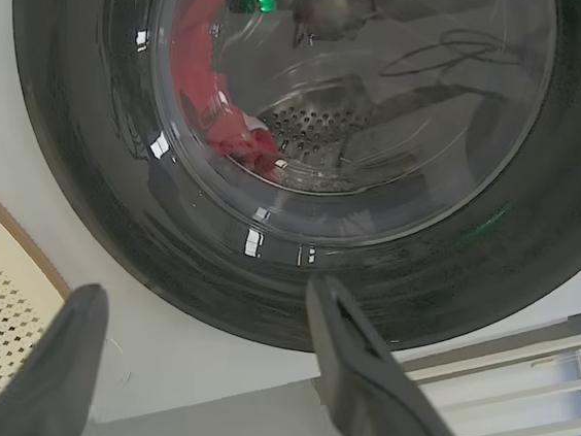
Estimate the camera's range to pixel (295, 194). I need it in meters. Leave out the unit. 0.469
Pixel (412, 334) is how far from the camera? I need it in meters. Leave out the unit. 0.441
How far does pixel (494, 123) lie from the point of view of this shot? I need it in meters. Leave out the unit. 0.406
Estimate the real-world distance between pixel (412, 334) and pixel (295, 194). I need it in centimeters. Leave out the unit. 15.6
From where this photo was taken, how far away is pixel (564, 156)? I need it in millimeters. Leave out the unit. 383
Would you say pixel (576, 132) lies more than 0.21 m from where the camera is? yes
